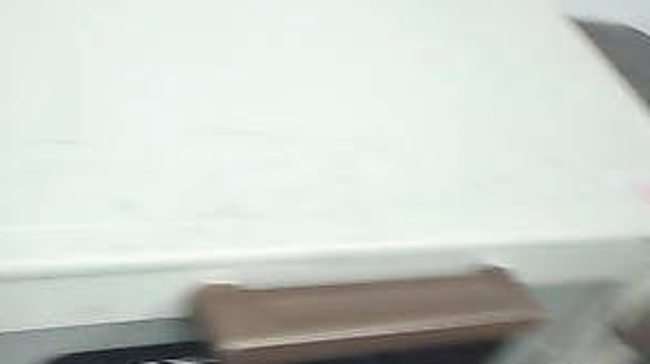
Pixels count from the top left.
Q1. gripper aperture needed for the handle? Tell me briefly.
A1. 2.5 cm or so.

